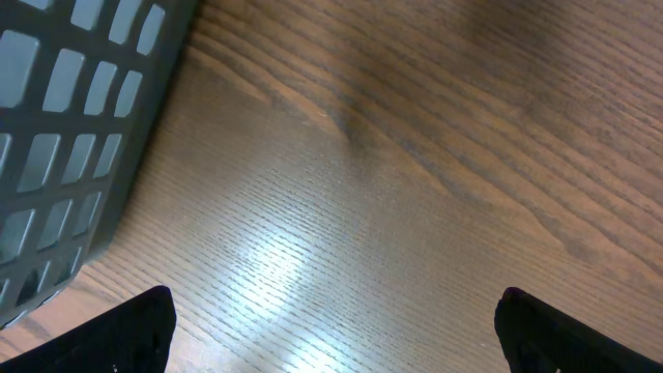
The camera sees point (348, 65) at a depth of 223 millimetres.
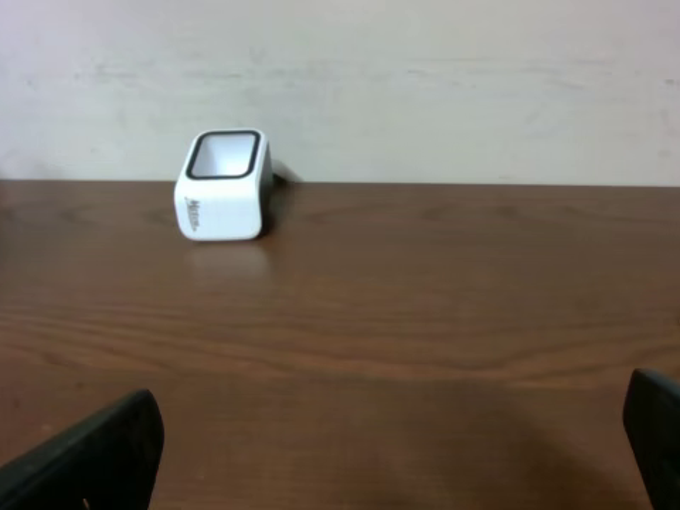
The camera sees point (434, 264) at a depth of 441 millimetres.
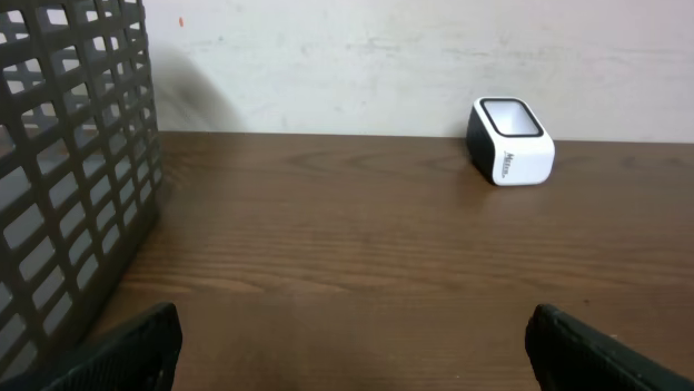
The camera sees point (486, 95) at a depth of 589 millimetres.
